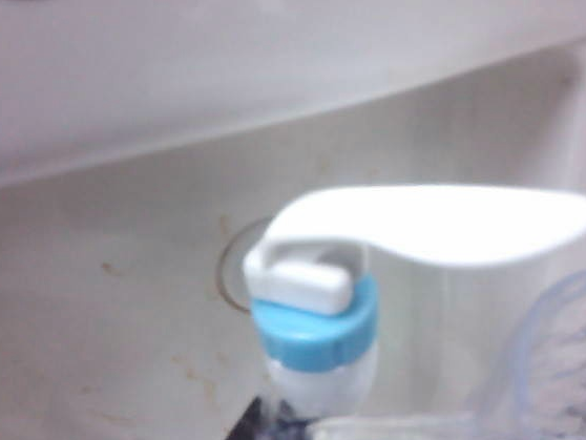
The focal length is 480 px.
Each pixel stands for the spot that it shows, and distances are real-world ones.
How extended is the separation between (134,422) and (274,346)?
0.088m

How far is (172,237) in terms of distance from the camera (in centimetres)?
12.9

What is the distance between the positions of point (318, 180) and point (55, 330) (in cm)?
8.2

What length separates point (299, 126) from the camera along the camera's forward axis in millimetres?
128

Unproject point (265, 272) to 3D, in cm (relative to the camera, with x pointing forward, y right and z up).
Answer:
(8.7, -0.5, -1.0)

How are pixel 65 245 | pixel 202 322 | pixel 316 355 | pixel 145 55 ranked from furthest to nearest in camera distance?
pixel 202 322, pixel 65 245, pixel 316 355, pixel 145 55

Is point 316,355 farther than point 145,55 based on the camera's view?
Yes

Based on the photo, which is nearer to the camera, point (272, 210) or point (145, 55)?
point (145, 55)

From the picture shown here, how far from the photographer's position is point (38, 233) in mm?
118

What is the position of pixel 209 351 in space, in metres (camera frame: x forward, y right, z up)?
(0.151, -0.026, -0.041)

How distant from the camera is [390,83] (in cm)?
7.9

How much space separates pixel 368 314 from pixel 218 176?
0.057 meters

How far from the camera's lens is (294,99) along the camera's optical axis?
7.5 centimetres

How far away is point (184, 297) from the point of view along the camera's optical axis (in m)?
0.139

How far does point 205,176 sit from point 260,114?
0.054 meters

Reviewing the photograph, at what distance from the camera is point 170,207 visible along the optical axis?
0.125 metres

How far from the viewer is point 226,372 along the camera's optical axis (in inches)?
6.19
